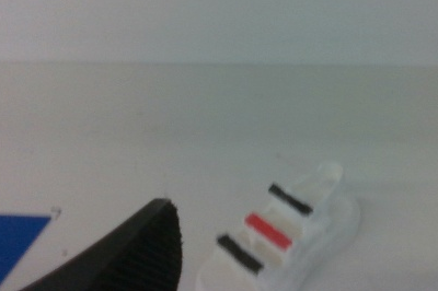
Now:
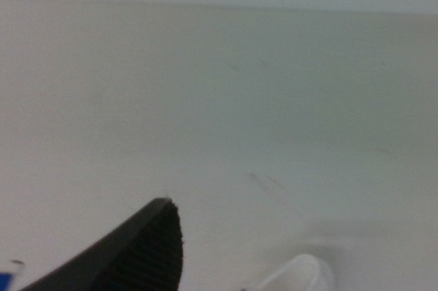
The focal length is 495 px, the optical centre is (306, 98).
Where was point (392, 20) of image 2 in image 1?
[398, 69]
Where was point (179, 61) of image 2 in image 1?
[213, 93]
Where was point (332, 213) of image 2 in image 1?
[354, 178]
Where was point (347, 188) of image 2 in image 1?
[367, 163]
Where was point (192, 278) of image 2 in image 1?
[222, 219]
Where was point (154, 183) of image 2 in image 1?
[189, 161]
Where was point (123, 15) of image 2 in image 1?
[166, 69]
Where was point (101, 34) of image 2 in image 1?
[147, 78]
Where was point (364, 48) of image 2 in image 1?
[375, 84]
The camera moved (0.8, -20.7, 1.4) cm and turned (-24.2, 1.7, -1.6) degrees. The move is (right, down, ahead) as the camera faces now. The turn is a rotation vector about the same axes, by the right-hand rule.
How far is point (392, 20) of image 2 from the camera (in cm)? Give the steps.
In image 1: (398, 69)
Lens distortion: small
Corrected for the turn = (398, 69) rotated by (24.2, -1.7, 1.6) degrees = (397, -157)
Disparity in y = -157 − 20 = -177 px
Pixels from centre = -157 − 98 = -255 px
Depth = (focal length × move down − pixels from centre × move ahead) / disparity = (495 × (-20.7) − (-255) × 1.4) / (-177) = (-10246.5 − (-357)) / (-177) = -9889.5 / (-177) = 55.9 cm
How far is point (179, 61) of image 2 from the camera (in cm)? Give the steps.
In image 1: (213, 93)
Lens distortion: small
Corrected for the turn = (213, 93) rotated by (24.2, -1.7, 1.6) degrees = (190, -135)
Disparity in y = -135 − 61 = -196 px
Pixels from centre = -135 − 98 = -233 px
Depth = (focal length × move down − pixels from centre × move ahead) / disparity = (495 × (-20.7) − (-233) × 1.4) / (-196) = (-10246.5 − (-326.2)) / (-196) = -9920.3 / (-196) = 50.6 cm
